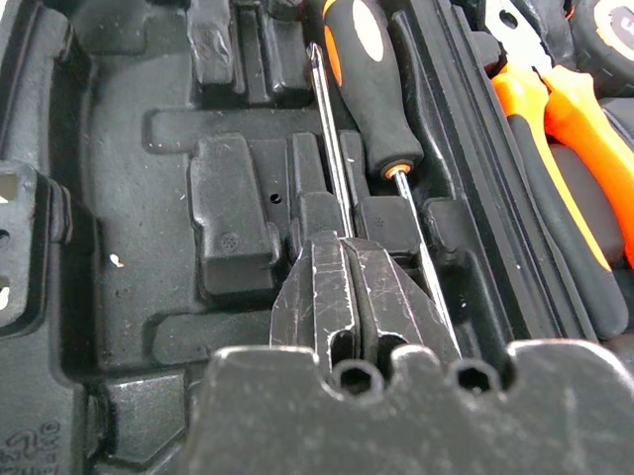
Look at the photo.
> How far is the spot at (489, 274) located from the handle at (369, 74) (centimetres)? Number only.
8.0
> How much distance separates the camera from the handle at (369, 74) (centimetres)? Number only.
13.9
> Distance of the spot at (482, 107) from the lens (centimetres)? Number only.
13.6
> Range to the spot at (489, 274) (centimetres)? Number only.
11.9
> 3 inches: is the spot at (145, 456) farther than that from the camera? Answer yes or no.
Yes.
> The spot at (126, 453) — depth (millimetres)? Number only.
91
